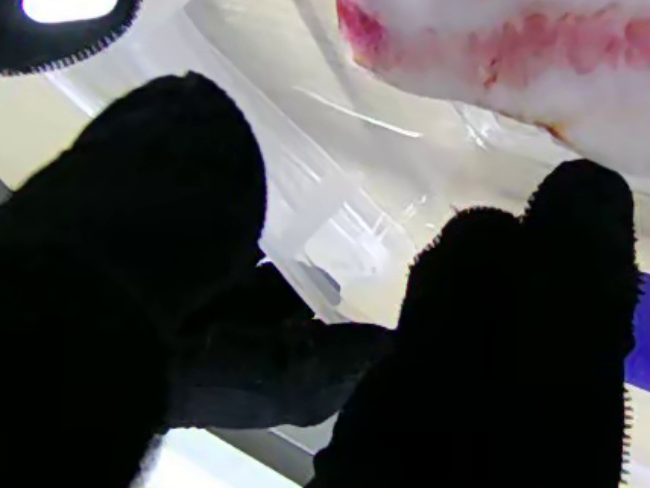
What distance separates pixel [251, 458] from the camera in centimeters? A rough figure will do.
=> About 61 centimeters from the camera.
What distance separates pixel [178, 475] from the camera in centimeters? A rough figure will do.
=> About 63 centimeters from the camera.
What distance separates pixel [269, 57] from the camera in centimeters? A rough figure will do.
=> About 26 centimeters from the camera.
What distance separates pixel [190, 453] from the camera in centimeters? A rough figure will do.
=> About 63 centimeters from the camera.
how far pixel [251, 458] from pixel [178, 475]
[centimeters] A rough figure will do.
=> Roughly 6 centimeters.
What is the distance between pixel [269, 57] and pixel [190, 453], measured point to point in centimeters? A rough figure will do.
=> Best guess: 43 centimeters.
